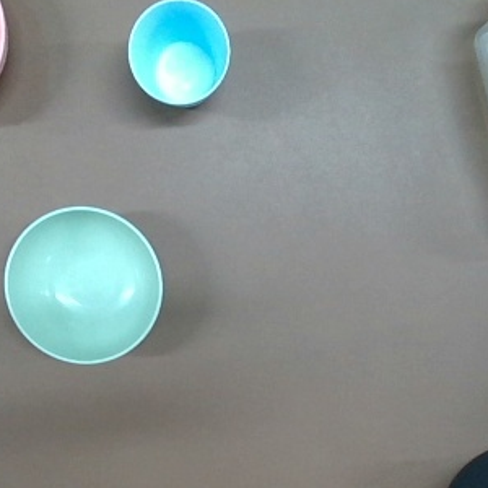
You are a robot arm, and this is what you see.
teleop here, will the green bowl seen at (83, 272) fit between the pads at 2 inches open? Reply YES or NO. NO
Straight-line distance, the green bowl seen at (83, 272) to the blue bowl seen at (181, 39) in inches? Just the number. 8.6
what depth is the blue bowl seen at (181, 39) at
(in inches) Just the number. 21.2
